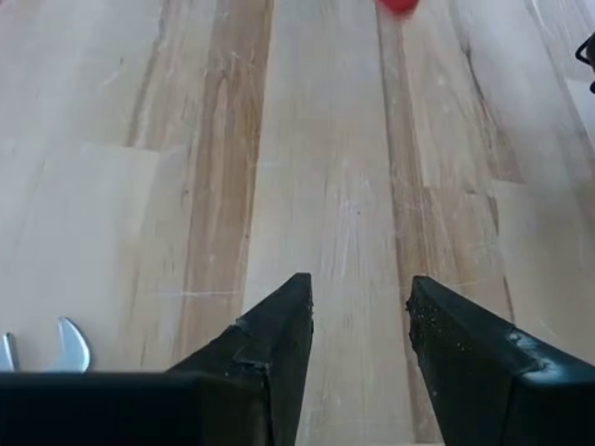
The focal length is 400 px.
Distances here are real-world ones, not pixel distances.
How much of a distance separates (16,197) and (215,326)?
0.094 meters

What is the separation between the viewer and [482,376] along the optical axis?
6.2 centimetres

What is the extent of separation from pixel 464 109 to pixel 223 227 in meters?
0.171

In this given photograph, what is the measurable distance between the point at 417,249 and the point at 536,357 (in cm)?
13.2

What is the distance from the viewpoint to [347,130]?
217mm

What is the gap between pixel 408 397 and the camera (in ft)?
0.510

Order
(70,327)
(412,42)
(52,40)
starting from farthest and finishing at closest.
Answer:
(412,42) → (52,40) → (70,327)

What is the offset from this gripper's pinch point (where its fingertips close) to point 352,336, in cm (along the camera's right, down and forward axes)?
(0.5, 2.8, 5.5)

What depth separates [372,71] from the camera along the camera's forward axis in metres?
0.245

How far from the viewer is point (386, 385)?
156 mm

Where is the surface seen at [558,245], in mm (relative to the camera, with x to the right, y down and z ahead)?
(143, 13, 209)

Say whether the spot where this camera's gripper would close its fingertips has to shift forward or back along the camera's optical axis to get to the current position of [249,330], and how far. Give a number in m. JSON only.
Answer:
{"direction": "back", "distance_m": 0.035}

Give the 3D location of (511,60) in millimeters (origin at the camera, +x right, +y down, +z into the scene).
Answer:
(158, -120, 284)

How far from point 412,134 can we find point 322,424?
15.9 cm

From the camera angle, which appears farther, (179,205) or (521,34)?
(521,34)

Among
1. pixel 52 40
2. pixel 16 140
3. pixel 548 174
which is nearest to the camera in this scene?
pixel 16 140

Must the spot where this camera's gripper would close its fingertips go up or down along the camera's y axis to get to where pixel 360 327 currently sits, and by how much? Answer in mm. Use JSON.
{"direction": "down", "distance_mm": 25}

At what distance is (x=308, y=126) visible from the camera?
21.2cm

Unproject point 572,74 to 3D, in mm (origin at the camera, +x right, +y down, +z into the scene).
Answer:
(211, -114, 293)

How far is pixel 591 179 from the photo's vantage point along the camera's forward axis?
241 millimetres

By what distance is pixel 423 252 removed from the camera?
189 millimetres

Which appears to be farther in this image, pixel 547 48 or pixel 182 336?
pixel 547 48

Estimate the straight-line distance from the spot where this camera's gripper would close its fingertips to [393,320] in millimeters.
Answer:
70

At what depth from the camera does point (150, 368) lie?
0.471ft

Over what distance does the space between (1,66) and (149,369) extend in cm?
15.8

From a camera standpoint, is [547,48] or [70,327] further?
[547,48]

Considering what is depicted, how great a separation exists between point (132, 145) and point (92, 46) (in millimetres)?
66
